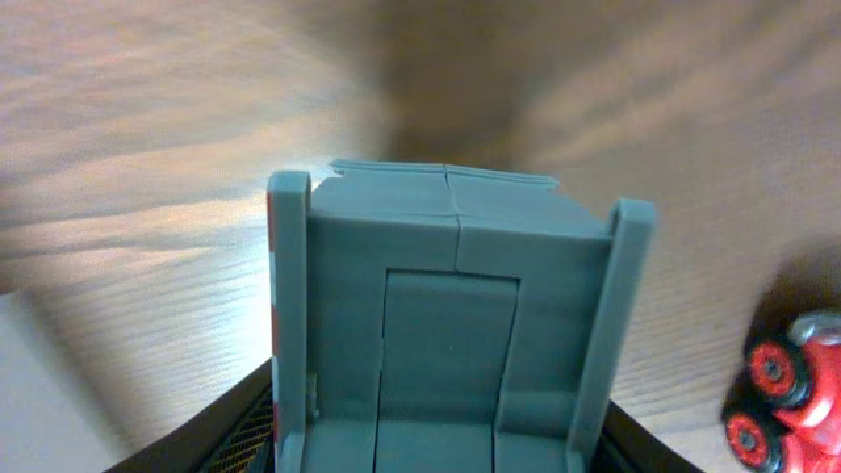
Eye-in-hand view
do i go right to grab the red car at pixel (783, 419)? yes
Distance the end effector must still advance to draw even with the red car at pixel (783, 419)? ~69 millimeters
